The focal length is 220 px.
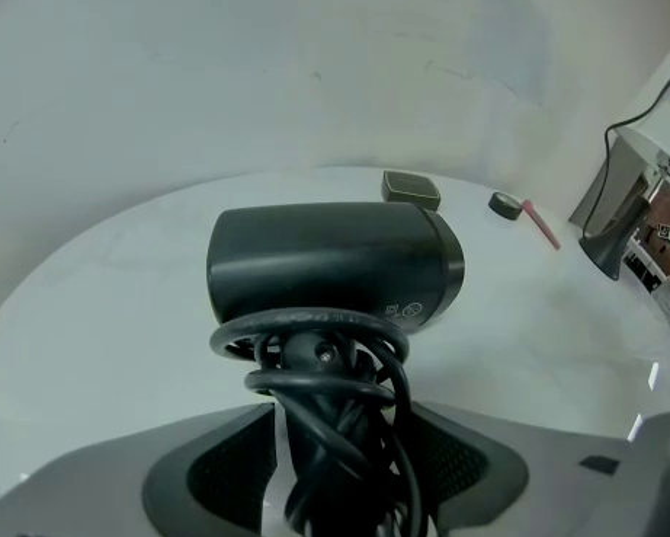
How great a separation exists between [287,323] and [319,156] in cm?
29.8

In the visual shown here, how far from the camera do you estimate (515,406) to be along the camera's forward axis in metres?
0.102

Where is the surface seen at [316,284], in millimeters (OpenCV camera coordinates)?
(-8, 7, 91)

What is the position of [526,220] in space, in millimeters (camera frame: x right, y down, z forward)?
(293, -83, 272)

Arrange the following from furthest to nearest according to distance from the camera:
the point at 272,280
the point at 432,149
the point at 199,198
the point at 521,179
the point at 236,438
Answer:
the point at 521,179 > the point at 432,149 > the point at 199,198 > the point at 272,280 > the point at 236,438

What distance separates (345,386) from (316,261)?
55mm

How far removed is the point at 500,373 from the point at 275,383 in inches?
5.85

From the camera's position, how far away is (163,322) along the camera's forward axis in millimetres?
139

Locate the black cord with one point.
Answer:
(366, 510)

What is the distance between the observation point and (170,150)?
0.803ft

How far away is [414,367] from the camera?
122 mm

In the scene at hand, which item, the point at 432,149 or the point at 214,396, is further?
the point at 432,149

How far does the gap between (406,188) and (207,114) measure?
26.2 centimetres

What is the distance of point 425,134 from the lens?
1.045ft

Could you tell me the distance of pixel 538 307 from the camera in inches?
6.33

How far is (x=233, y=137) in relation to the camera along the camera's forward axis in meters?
0.263

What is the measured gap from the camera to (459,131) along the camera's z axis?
0.319 meters

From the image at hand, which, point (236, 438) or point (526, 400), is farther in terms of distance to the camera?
point (526, 400)
